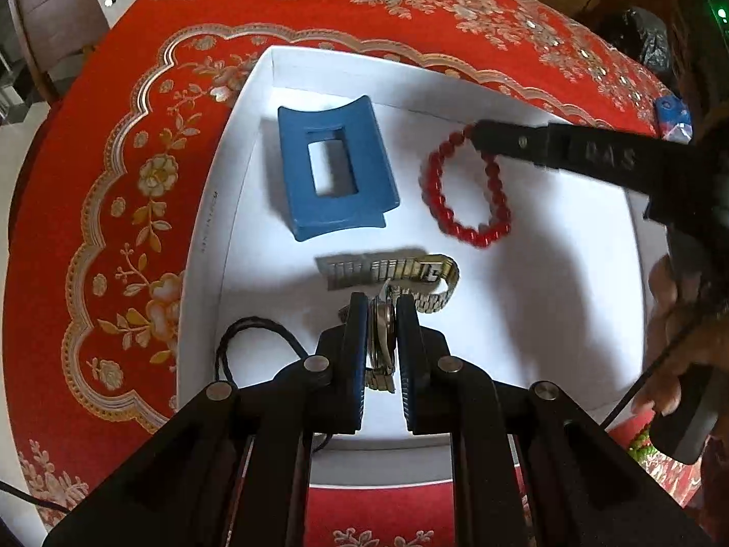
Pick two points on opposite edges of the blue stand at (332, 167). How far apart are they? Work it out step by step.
Real span ≈ 4.7 cm
Edge pixels: (284, 175), (388, 159)
Span in pixels = √((388 − 284)² + (175 − 159)²) = 105 px
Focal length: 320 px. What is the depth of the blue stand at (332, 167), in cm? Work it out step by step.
Distance = focal length × real span ÷ span in pixels = 320 × 4.7 ÷ 105 = 14.3 cm
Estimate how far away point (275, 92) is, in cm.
17.6
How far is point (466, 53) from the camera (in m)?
0.242
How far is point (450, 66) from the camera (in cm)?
22.8
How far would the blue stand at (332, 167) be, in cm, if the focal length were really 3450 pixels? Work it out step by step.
Distance = focal length × real span ÷ span in pixels = 3450 × 4.7 ÷ 105 = 154.4 cm
